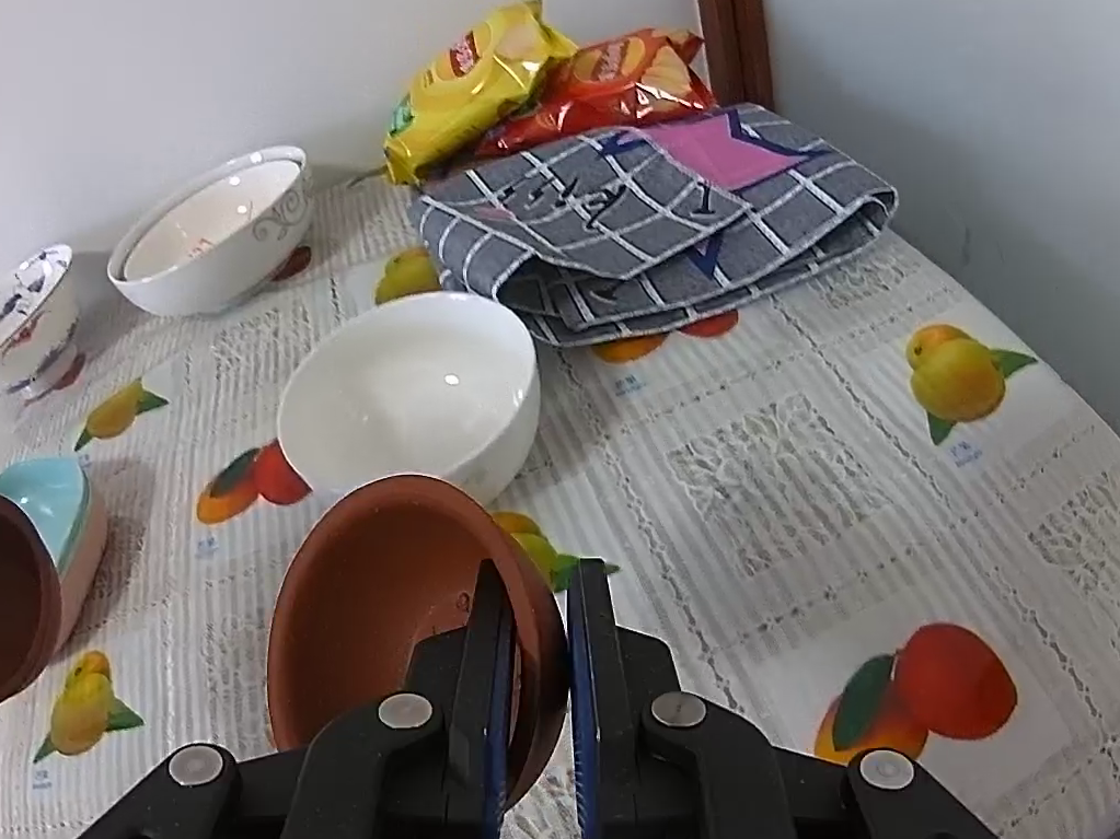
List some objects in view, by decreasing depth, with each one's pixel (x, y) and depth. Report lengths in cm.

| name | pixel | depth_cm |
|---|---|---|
| white bowl | [215, 239] | 56.4 |
| red chip bag | [644, 77] | 46.1 |
| gray plaid cloth | [601, 235] | 38.7 |
| white bowl | [445, 385] | 33.3 |

